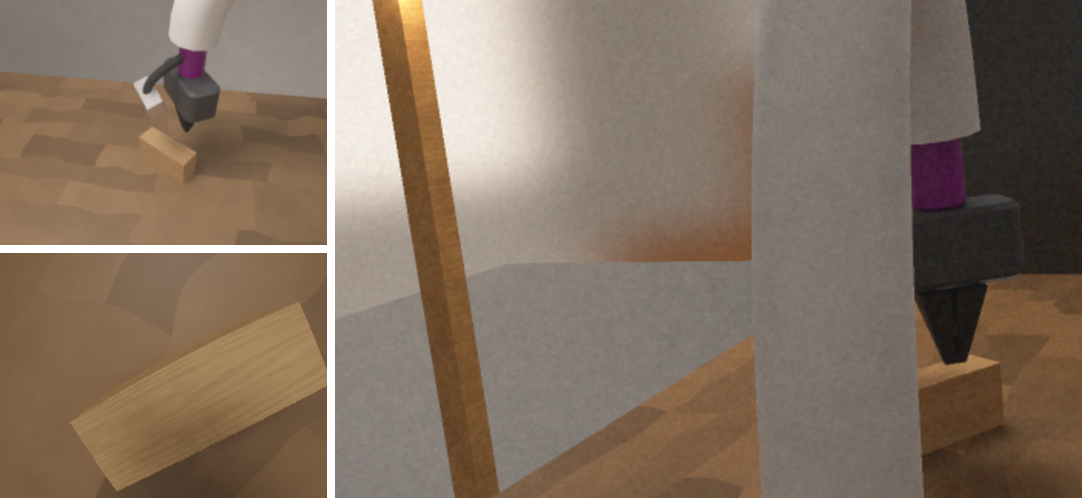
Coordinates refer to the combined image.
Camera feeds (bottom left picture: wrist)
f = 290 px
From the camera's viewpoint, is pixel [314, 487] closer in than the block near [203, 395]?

No

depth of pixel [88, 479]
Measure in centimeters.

18.0

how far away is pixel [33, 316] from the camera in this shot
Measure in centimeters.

16.6

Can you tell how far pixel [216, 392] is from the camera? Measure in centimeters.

11.1

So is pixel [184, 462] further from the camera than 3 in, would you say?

Yes

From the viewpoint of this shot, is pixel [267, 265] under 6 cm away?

No

